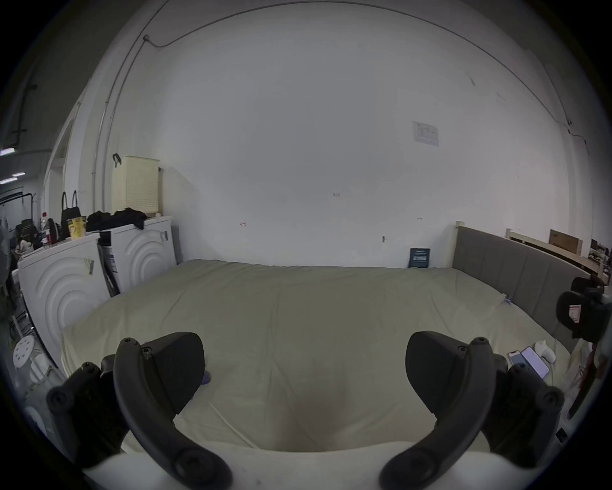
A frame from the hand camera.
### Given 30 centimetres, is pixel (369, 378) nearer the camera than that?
nope

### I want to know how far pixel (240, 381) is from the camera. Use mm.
Depth: 348 millimetres.

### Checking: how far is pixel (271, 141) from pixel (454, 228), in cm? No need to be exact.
I get 148 centimetres.

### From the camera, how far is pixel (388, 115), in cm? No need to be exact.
It's about 97 centimetres away.

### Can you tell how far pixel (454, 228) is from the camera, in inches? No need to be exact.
Somewhere near 42 inches.

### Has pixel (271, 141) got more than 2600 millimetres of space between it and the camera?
nope

